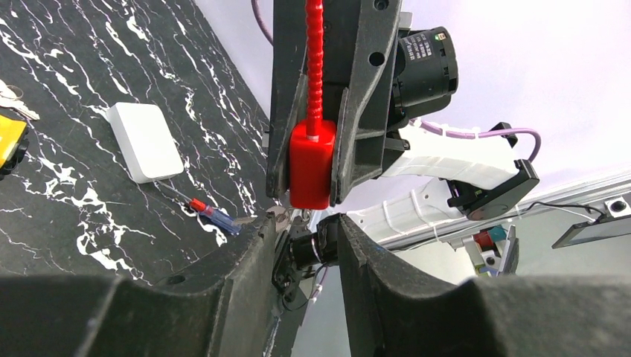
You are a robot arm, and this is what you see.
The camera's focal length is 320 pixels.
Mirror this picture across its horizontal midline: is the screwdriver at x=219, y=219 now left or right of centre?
Left.
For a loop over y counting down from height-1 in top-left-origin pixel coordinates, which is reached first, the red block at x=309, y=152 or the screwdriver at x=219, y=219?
The screwdriver.
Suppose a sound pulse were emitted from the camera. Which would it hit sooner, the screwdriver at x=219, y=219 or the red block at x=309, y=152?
The red block.
